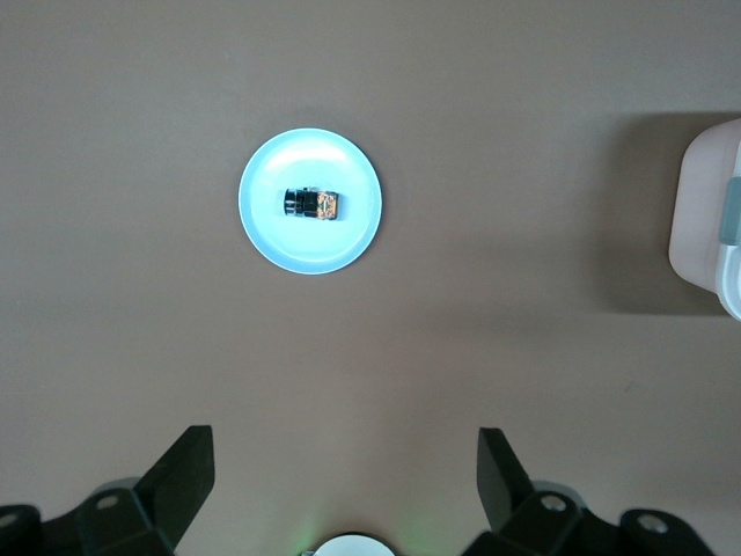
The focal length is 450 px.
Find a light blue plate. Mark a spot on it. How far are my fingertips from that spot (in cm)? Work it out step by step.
Where the fingertips would meet: pixel (345, 452), depth ≈ 16.4 cm
Light blue plate: pixel (315, 159), depth ≈ 57.3 cm
Ahead = object depth - fingertip depth = 57.3 - 16.4 = 40.9 cm
Right of the fingertips ≈ -6.5 cm
Down from the fingertips ≈ -22.0 cm
Distance = √(ahead² + right² + down²) = √(40.9² + (-6.5)² + (-22.0)²) = 46.9 cm
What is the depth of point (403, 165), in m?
0.576
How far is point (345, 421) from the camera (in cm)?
65.8
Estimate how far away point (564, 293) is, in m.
0.601
